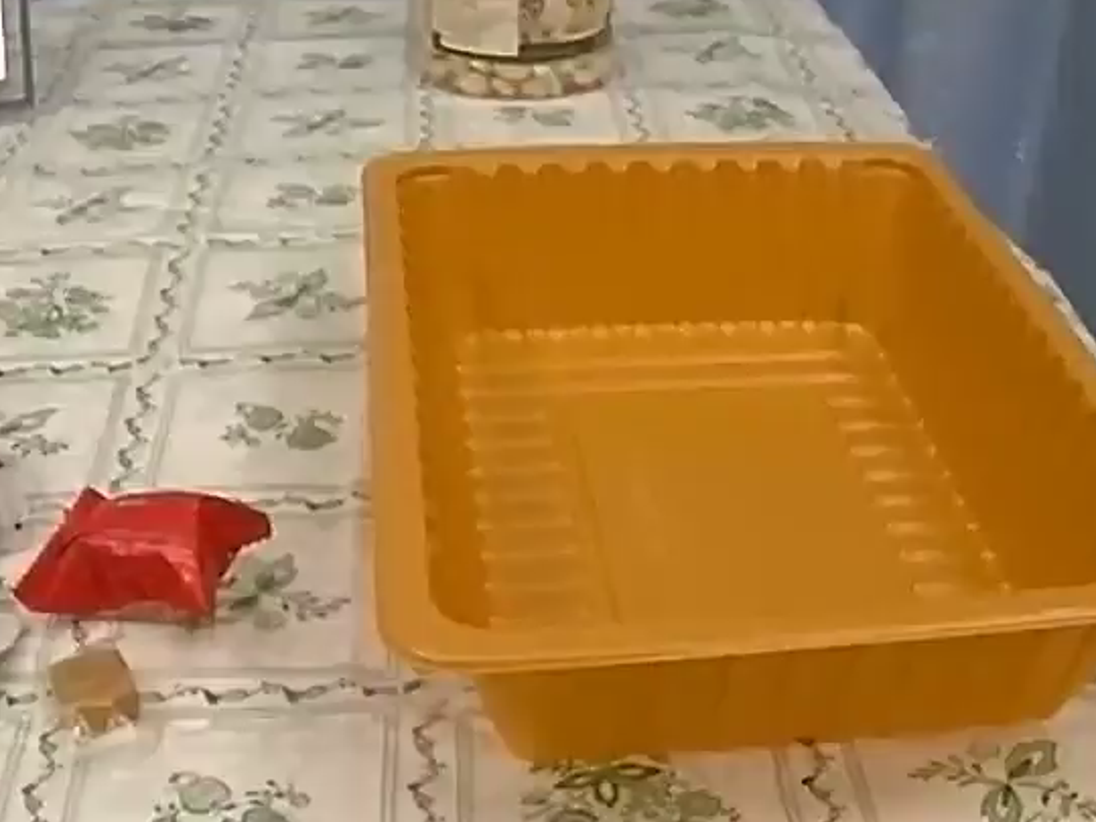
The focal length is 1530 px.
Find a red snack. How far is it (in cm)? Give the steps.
Pixel: (151, 557)
Opposite edges: (139, 620), (146, 495)
Apparent span = sqrt((146 - 139)^2 + (620 - 495)^2) = 125 px
Physical span: about 3.6 cm
Depth = focal length * physical span / apparent span = 1530 * 3.6 / 125 = 44.1 cm
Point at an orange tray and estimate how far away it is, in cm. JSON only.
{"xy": [735, 447], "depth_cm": 49.5}
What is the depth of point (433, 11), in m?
0.715
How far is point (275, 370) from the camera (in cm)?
53.8
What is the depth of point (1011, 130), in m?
1.055
